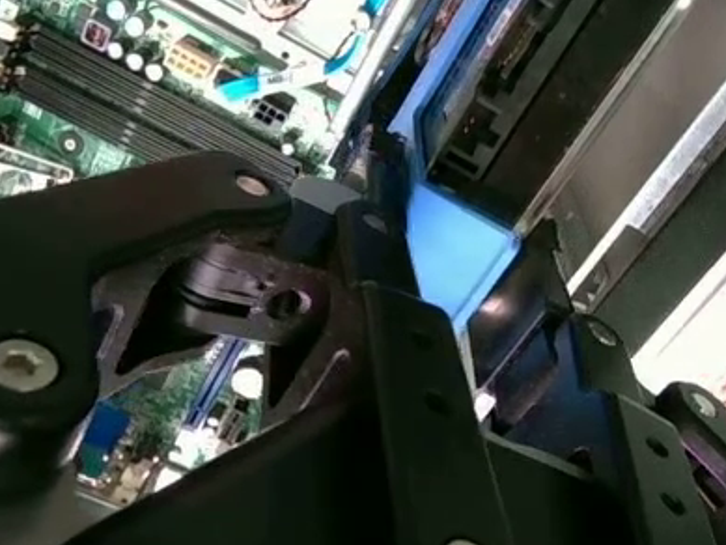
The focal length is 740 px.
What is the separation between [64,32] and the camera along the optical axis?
1.073 feet

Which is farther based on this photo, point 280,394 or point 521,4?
point 521,4

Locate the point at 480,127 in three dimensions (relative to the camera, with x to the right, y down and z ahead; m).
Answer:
(0.023, -0.028, 0.141)

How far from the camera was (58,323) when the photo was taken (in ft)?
0.239

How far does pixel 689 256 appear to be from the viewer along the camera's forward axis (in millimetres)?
187

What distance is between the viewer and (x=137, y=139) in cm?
34.5

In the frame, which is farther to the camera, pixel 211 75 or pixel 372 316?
pixel 211 75

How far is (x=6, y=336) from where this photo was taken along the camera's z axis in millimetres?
69

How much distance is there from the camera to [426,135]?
0.152 meters

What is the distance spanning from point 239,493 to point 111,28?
0.984 ft

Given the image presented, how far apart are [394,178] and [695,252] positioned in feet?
0.308

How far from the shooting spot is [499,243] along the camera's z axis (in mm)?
136

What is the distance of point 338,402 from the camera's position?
8.7 centimetres

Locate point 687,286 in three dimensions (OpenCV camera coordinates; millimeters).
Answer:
(86, 4, 191)

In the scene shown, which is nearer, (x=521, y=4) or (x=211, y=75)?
(x=521, y=4)

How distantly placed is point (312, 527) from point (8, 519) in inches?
1.04

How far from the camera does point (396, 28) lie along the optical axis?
7.68 inches

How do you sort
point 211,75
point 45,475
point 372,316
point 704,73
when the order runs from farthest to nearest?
point 211,75, point 704,73, point 372,316, point 45,475

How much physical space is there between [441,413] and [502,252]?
0.062 meters

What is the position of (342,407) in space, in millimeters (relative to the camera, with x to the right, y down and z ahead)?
(-2, 16, 85)

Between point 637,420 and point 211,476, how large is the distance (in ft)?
0.183

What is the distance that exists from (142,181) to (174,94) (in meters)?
0.250

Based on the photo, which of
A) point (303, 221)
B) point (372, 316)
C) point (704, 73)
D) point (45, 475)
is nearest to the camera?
point (45, 475)
